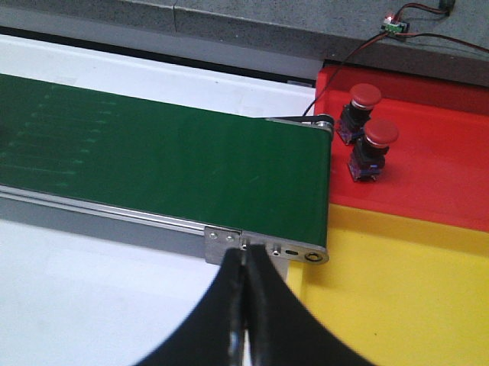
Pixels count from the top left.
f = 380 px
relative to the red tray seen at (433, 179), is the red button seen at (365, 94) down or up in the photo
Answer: Up
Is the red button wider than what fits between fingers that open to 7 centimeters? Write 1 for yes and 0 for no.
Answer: 0
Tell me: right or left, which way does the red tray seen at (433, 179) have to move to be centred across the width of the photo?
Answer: Left
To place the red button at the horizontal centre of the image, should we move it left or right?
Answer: Left
